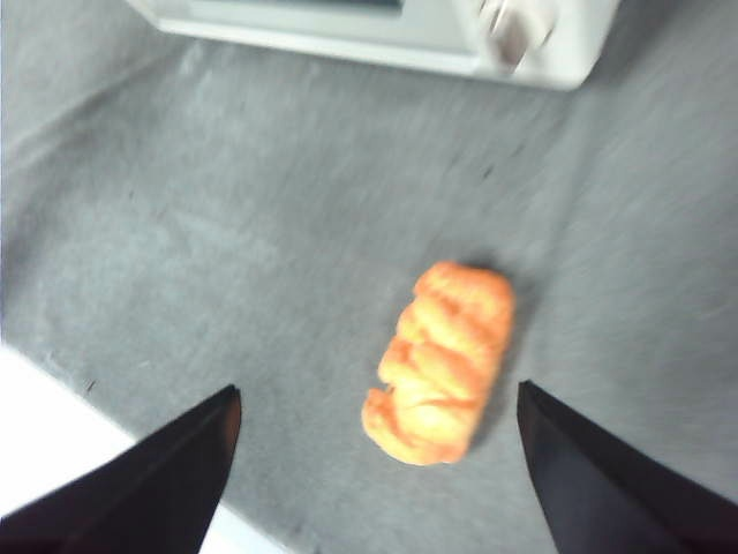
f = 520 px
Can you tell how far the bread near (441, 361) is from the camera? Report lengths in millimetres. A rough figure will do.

264

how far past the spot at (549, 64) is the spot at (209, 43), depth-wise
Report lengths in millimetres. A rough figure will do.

177

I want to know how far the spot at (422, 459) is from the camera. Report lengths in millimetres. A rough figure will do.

256

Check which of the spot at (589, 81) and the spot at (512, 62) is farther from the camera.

spot at (589, 81)

